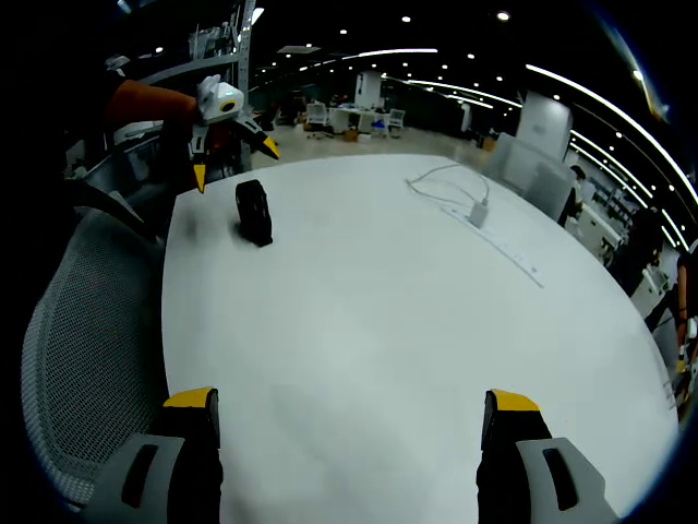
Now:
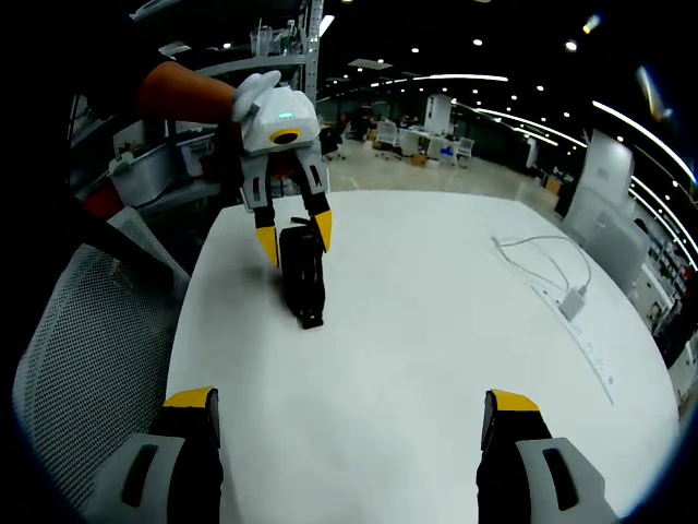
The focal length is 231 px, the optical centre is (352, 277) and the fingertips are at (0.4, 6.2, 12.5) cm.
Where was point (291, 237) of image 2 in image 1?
[245, 186]
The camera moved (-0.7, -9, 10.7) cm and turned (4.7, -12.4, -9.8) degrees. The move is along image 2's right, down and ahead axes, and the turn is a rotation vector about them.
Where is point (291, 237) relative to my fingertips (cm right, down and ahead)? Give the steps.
Same point in image 1: (245, 186)
Lens distortion: too large to triangulate
Depth by eye ≈ 23.7 cm
Right of the camera ≈ -6.4 cm
Down from the camera ≈ -4.3 cm
From the fingertips = (right, down, depth) − fingertips = (-6.4, -4.3, 23.7) − (0.4, 6.2, 12.5) = (-6.8, -10.5, 11.2) cm
Would closing now pinch that exact spot? no
